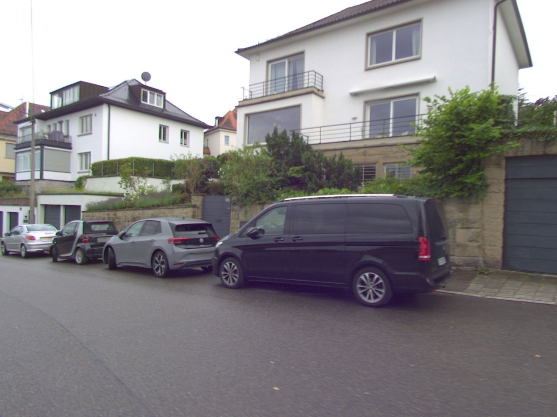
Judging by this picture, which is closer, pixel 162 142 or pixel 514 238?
pixel 514 238

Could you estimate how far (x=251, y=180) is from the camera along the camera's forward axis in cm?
1377

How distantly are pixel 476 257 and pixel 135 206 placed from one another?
15.6 m

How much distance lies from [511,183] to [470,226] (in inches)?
53.7

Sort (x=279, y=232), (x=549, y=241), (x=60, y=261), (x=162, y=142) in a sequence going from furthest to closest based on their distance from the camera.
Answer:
(x=162, y=142) → (x=60, y=261) → (x=549, y=241) → (x=279, y=232)

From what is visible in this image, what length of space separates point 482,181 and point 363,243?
4.74 metres

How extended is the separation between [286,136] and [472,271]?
8.93 m

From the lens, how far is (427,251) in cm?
601

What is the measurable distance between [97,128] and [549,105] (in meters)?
32.3

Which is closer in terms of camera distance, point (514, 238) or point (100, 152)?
point (514, 238)

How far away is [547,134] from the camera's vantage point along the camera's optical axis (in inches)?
342

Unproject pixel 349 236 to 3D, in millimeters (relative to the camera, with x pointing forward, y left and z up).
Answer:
(6661, -1231, -469)

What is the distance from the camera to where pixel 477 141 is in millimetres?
9103

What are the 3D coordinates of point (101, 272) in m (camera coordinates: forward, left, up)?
(11.09, 5.08, -1.80)

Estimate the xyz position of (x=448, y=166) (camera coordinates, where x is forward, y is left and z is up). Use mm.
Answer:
(9887, -4378, 1063)

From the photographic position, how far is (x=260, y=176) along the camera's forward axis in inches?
533

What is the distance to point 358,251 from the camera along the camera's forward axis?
21.7 feet

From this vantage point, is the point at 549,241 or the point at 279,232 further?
the point at 549,241

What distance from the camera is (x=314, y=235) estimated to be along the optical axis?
275 inches

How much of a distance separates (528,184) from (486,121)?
177cm

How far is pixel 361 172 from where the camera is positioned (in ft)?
48.2

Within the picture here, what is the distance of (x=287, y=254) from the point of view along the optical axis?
741cm

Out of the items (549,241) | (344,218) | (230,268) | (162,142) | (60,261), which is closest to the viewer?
(344,218)
